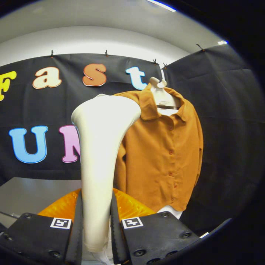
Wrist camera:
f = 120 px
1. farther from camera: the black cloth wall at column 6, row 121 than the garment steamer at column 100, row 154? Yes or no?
Yes
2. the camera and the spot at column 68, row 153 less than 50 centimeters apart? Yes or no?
No
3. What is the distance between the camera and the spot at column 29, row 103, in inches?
25.0 inches
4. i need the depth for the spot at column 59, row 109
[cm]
74.8 centimeters
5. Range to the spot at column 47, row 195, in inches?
12.1 inches
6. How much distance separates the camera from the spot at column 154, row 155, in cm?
41.5 centimeters
